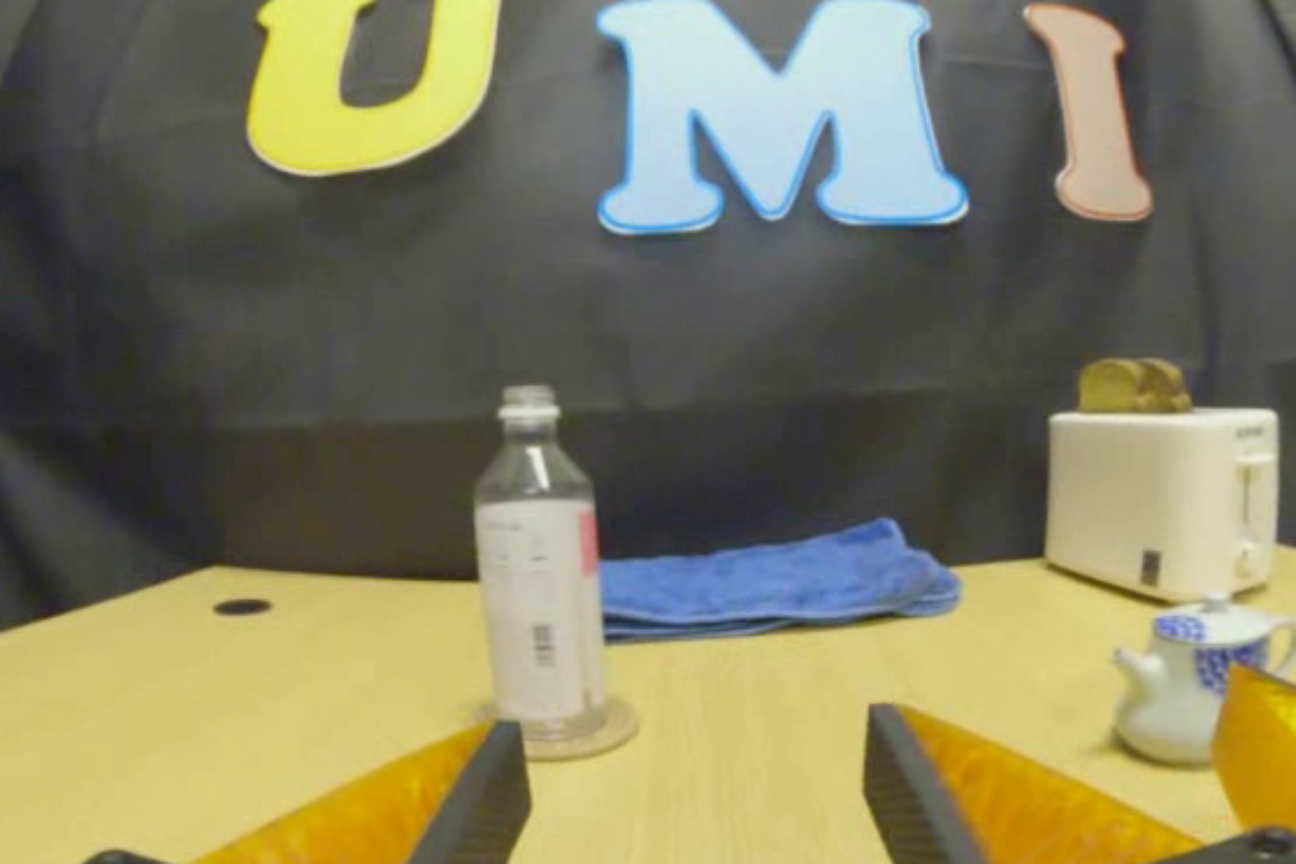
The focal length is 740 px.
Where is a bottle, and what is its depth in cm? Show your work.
Position in the image: (540, 574)
Opposite edges: (480, 567), (596, 559)
Apparent span = sqrt((596 - 480)^2 + (567 - 559)^2) = 116 px
Actual span: about 6.0 cm
Depth = focal length * actual span / apparent span = 740 * 6.0 / 116 = 38.3 cm
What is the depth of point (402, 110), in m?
0.735
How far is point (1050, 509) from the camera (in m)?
0.666
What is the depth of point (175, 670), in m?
0.419
